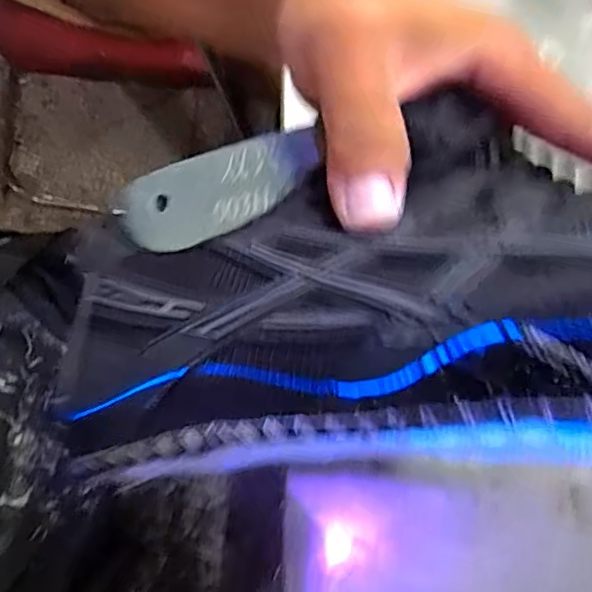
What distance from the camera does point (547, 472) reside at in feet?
1.006

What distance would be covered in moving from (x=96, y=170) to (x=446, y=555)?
112.3 cm

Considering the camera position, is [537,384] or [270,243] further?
[270,243]

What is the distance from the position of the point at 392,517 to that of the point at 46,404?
0.225 meters

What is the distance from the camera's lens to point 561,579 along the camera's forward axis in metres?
0.292

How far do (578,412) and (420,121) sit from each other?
10.4cm

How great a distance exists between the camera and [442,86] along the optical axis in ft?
0.631

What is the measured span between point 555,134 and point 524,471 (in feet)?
0.632

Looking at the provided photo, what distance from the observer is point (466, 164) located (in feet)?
0.603

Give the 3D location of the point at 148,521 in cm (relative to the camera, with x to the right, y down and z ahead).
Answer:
(-9.9, 15.1, 39.4)

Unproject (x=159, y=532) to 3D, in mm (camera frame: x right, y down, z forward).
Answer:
(-92, 160, 397)

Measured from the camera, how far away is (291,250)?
0.584 ft

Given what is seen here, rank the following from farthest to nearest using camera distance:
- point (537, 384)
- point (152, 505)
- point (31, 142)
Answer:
1. point (31, 142)
2. point (152, 505)
3. point (537, 384)

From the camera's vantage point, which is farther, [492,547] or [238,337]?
[492,547]

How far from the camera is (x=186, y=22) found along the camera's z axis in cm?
29.3

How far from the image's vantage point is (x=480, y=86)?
0.191 metres

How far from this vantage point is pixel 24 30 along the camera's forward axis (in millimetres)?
839

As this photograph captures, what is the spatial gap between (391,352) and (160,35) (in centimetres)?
79.1

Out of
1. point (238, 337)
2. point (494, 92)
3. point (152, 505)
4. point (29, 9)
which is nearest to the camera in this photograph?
point (238, 337)

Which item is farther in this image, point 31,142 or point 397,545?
point 31,142

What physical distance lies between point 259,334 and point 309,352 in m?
0.016

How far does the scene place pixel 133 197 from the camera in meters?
0.227

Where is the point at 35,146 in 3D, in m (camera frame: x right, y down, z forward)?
(-0.559, -0.321, 1.263)
